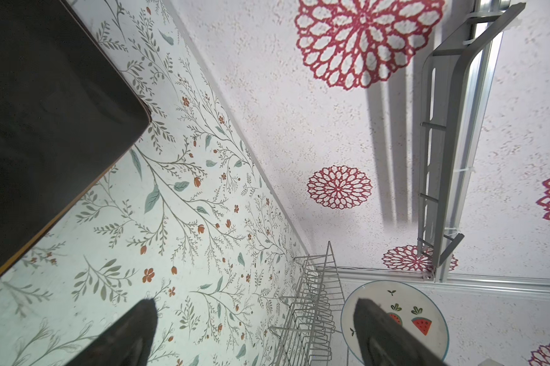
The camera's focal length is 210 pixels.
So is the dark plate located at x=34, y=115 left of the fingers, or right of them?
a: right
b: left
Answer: b
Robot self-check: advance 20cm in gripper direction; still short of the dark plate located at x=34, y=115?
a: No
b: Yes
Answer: a
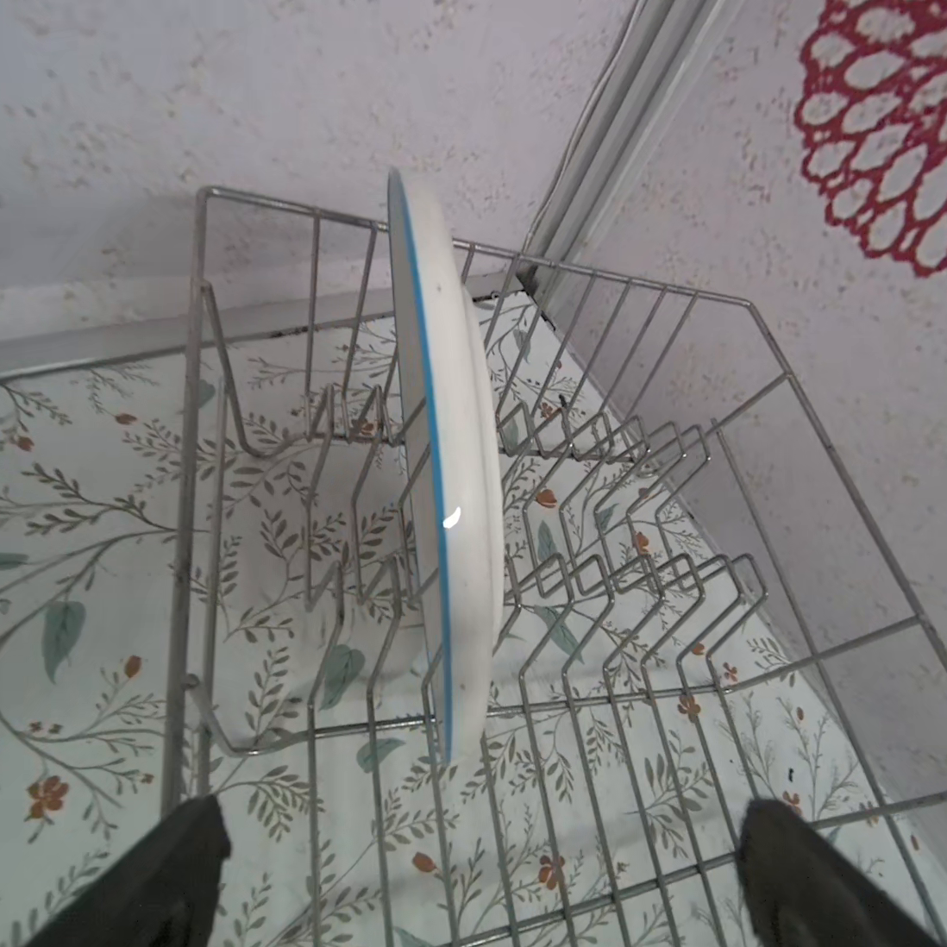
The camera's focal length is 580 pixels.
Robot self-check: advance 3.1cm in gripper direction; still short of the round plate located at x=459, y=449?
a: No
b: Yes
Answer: b
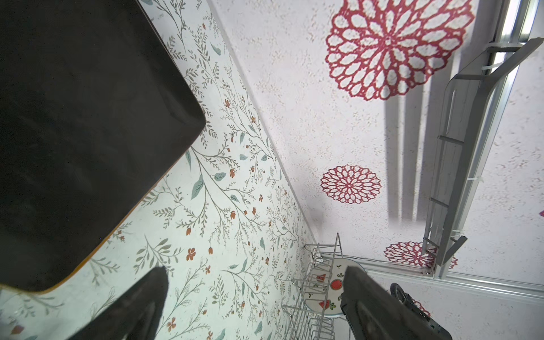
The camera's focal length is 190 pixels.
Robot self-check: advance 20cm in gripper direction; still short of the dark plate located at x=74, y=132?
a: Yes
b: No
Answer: b
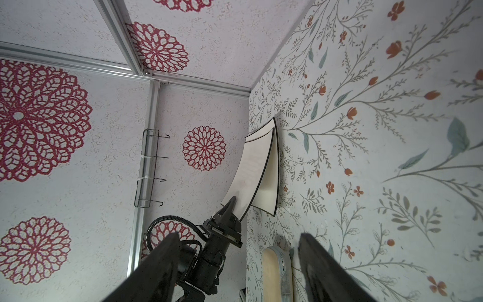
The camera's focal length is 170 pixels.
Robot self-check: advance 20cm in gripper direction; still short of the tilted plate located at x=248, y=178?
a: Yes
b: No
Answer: a
